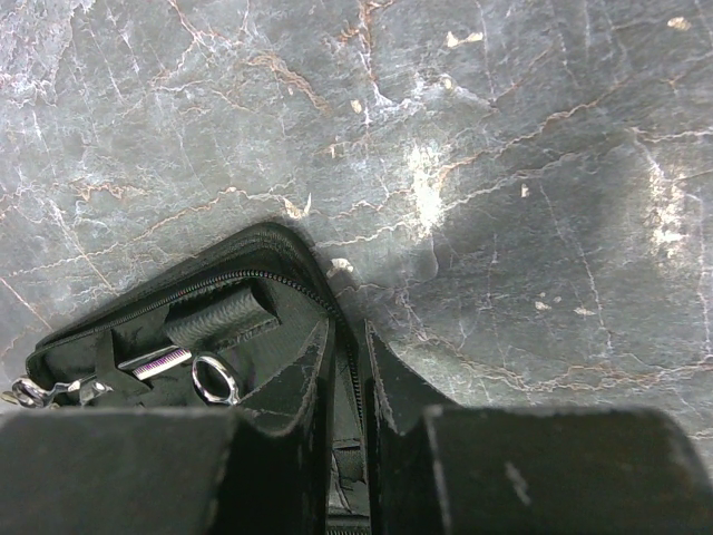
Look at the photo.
Would you say the zip at pixel (x=231, y=278) is less than 1in from the gripper's fingertips? no
